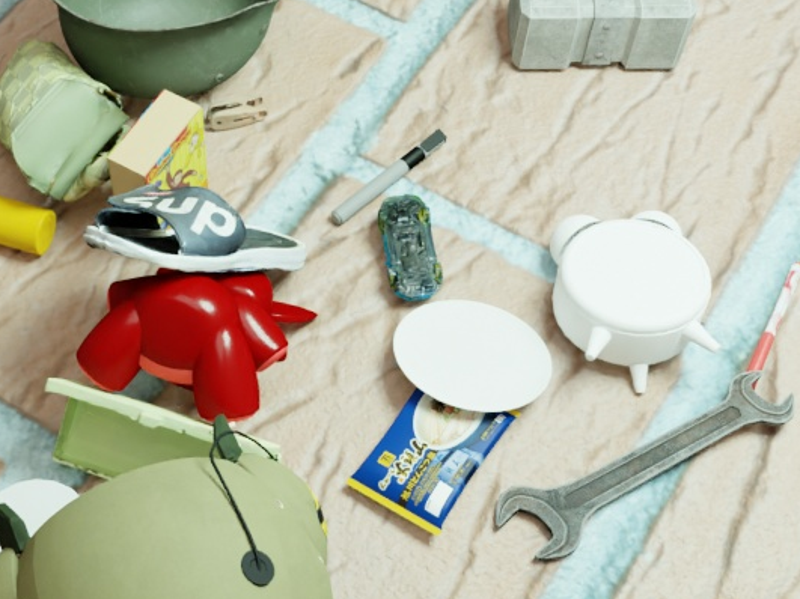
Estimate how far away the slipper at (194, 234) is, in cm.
115.3
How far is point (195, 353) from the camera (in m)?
1.099
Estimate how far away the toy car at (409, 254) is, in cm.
124.4
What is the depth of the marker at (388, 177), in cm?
129.7
